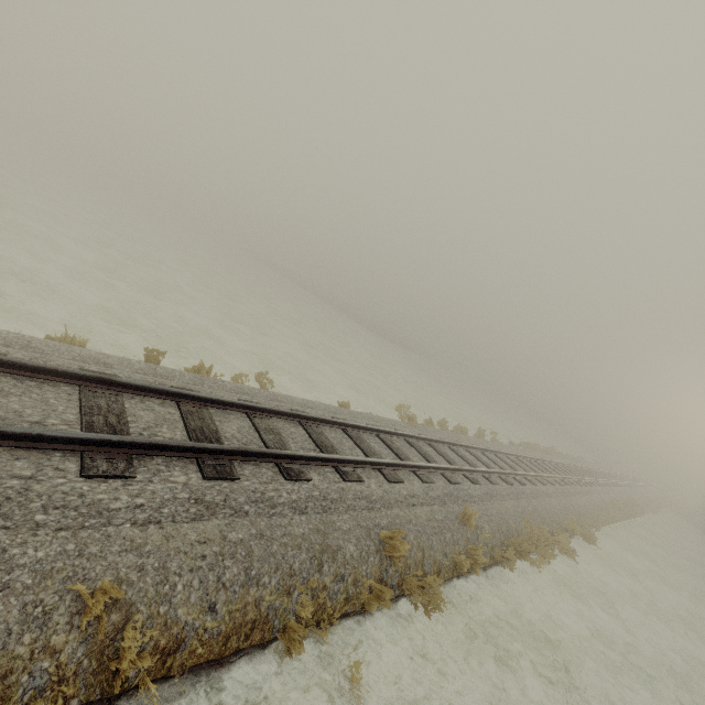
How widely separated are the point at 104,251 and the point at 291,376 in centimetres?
1208

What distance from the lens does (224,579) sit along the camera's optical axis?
3949 mm

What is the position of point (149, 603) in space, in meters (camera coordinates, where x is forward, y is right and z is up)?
(3.38, -1.95, -2.40)

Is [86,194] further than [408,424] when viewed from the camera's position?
Yes

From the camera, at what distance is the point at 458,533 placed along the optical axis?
7793mm

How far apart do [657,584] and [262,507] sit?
59.9ft

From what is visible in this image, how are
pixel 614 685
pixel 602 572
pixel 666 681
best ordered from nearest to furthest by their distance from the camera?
pixel 614 685 → pixel 666 681 → pixel 602 572

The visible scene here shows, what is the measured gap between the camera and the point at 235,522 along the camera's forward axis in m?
4.70

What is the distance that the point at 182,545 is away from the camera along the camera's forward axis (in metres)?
3.98

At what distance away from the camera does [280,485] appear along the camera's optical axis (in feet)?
18.7

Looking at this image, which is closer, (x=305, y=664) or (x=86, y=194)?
(x=305, y=664)

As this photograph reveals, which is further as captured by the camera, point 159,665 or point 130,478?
point 130,478

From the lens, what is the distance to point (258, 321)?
21.3 metres

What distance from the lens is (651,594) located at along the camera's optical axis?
1316 cm

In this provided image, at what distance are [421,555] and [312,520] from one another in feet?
8.04

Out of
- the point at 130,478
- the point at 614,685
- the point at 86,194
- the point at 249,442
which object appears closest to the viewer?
the point at 130,478

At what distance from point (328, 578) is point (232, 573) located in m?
1.49

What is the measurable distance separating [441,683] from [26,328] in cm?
1108

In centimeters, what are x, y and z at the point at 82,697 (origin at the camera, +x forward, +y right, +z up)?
(288, -221, -282)

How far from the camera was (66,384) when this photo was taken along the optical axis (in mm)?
5207

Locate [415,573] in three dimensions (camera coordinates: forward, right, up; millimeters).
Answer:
(5859, 1053, -3671)

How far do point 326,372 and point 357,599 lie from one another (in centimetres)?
1334
